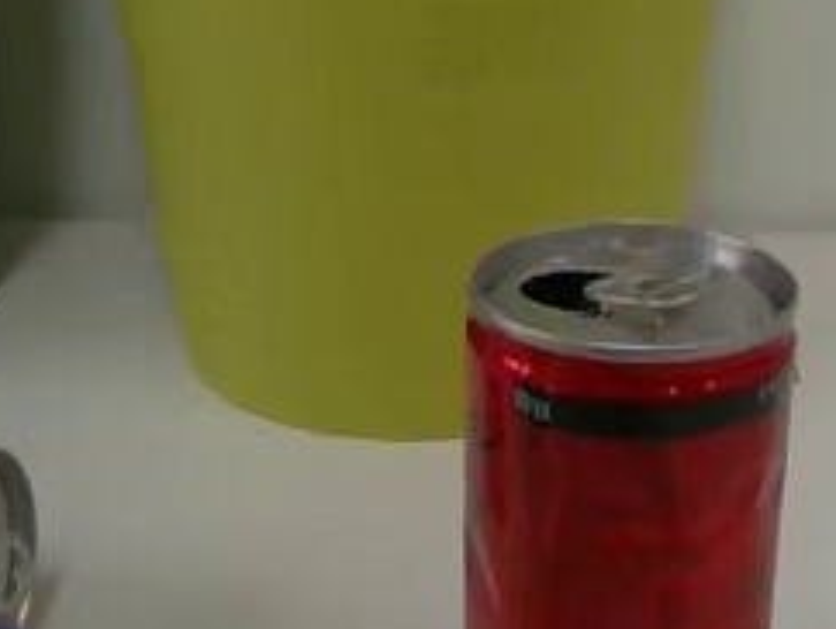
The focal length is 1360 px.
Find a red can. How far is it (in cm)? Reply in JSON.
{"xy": [630, 554], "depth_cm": 20.3}
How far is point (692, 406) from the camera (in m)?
0.195
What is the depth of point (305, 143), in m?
0.350
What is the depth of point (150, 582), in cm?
31.7
